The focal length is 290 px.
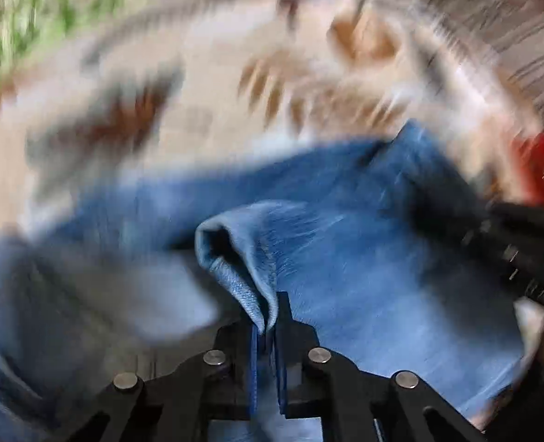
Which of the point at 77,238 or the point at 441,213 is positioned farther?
the point at 441,213

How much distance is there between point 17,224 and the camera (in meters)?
0.13

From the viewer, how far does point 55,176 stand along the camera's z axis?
0.15 m

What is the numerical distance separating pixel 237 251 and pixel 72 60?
28.3 cm

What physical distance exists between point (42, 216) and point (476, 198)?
26.6 centimetres

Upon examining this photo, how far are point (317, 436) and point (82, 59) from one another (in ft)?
1.18

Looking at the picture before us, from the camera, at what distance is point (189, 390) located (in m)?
0.06

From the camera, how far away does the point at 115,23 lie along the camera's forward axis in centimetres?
24.3

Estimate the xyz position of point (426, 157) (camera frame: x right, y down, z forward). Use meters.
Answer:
(0.092, -0.038, 0.148)

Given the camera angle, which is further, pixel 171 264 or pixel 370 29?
pixel 370 29

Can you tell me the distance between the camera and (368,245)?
0.459ft

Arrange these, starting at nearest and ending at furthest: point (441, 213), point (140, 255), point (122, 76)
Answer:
point (140, 255), point (441, 213), point (122, 76)

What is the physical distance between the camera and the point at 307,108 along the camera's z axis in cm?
21.9

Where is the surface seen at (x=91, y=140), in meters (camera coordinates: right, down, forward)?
(-0.131, -0.061, 0.171)

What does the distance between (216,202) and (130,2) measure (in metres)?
0.35

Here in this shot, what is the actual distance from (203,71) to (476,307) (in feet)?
0.90

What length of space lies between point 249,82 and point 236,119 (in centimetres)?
4.9

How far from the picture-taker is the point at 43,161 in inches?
6.17

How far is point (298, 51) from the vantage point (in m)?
0.26

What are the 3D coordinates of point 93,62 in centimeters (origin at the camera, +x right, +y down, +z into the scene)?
(-17.5, -16.0, 20.9)

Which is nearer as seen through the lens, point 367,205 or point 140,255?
point 140,255

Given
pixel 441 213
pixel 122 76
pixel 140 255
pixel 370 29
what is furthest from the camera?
pixel 370 29

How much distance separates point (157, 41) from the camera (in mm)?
231
